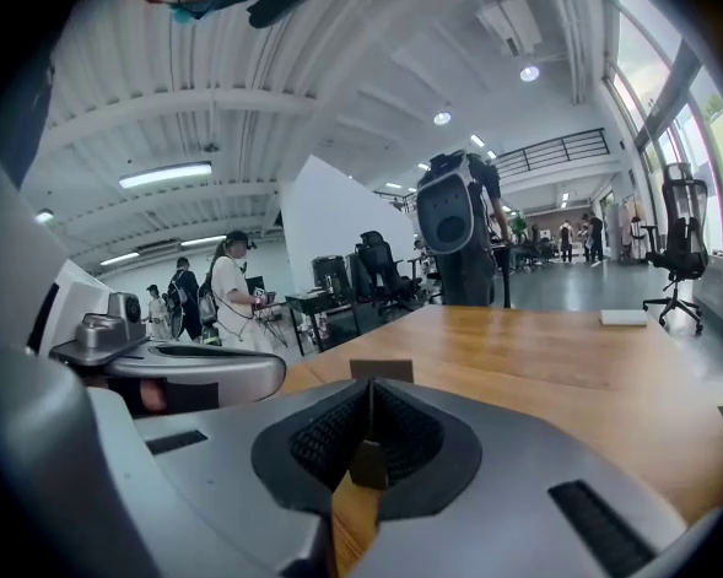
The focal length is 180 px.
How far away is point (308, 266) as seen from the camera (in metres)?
3.215

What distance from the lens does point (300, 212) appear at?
308.3cm

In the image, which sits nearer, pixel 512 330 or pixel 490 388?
pixel 490 388

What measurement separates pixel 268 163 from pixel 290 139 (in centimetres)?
66.5

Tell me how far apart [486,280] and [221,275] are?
190.3 cm

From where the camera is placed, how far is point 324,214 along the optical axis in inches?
135.78

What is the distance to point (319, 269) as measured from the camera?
10.593ft

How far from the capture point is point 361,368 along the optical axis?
23.5 centimetres

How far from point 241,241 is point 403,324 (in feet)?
5.119

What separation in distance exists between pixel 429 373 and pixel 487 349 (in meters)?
0.189

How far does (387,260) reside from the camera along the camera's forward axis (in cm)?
204.9

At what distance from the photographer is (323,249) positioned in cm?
343.0

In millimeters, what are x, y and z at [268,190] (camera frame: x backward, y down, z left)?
(-2894, -1729, 1664)

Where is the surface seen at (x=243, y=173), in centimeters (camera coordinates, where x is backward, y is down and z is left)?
(-239.7, -180.9, 187.6)

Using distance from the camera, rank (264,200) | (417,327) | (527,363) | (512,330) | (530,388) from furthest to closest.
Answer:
(264,200)
(417,327)
(512,330)
(527,363)
(530,388)

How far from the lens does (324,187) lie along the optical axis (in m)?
3.474

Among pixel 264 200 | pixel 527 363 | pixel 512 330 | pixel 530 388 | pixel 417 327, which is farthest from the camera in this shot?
pixel 264 200

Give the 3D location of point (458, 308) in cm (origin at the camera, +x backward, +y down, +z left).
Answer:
(-82.7, 9.6, -47.1)

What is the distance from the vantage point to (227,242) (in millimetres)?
1423

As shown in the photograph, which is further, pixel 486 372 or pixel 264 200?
pixel 264 200

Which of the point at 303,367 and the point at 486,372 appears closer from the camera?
the point at 486,372

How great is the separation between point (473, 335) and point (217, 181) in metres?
3.736

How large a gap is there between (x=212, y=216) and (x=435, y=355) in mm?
5057
